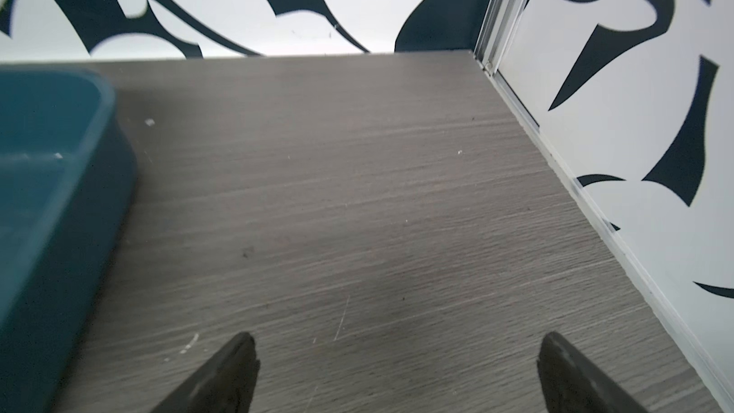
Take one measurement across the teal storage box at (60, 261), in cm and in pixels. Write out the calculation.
Physical size ≈ 18.7 cm
Edges: (60, 71), (60, 377)
Size in pixels = 377 − 71 = 306 px
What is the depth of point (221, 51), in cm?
40.3
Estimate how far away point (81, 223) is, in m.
0.17
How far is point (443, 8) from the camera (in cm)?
44.8
